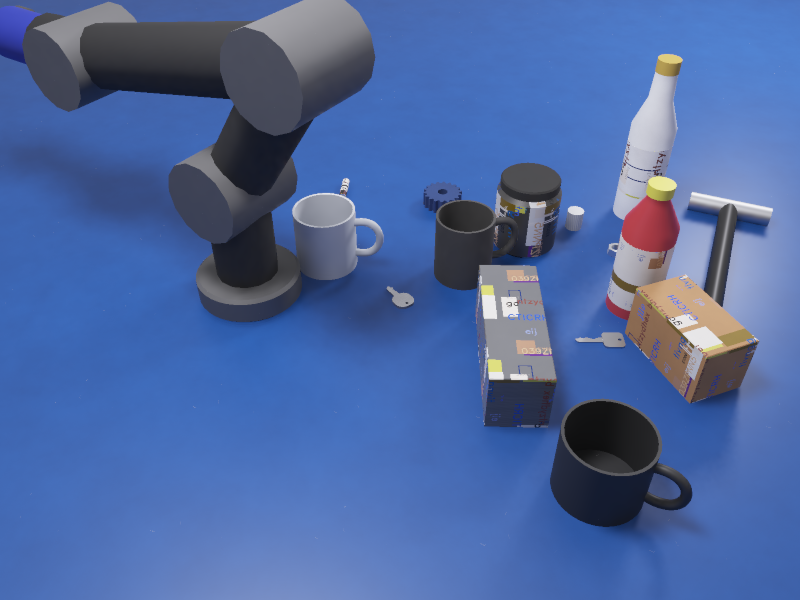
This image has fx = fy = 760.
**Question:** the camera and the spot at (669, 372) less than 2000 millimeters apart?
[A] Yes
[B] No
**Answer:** A

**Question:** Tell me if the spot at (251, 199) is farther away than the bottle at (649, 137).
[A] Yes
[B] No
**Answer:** B

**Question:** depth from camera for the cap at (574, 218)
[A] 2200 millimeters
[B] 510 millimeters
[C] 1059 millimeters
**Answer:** C

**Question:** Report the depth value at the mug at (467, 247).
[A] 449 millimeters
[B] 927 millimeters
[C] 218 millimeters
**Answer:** B

